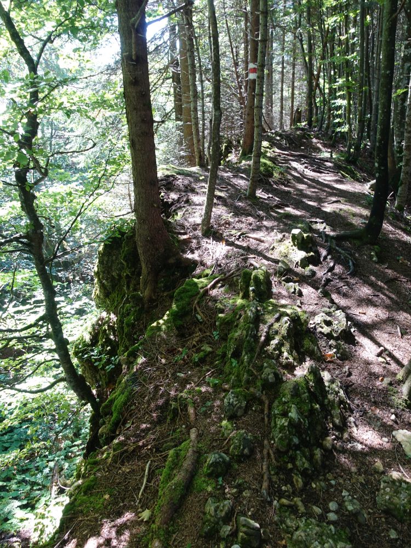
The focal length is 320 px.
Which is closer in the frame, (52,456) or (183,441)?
(183,441)

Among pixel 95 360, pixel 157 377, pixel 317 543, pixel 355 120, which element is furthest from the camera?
pixel 355 120

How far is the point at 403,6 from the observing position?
4.99 metres

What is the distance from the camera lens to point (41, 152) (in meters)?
4.21

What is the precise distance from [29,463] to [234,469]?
8.82 metres

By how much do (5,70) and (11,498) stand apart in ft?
28.1

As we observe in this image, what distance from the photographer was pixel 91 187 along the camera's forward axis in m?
6.13

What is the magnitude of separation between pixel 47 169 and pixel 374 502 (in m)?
5.31

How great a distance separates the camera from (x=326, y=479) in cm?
274

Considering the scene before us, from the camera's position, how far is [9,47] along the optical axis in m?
6.06

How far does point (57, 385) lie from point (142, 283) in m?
5.40

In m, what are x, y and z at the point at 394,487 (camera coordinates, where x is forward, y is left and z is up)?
(2.61, -1.52, -1.72)

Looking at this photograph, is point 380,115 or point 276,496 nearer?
point 276,496

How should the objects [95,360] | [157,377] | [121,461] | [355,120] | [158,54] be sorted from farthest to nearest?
[355,120], [158,54], [95,360], [157,377], [121,461]

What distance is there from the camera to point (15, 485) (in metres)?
7.73

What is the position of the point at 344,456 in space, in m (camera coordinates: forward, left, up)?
(2.91, -1.26, -1.64)

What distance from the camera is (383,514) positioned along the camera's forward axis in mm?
2490

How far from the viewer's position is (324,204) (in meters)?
7.84

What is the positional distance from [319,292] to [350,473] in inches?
99.3

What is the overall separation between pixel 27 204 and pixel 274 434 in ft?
15.4

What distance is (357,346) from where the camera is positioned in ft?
13.3

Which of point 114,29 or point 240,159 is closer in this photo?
point 114,29

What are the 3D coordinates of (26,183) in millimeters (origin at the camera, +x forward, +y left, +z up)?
(4801, 2667, 1340)
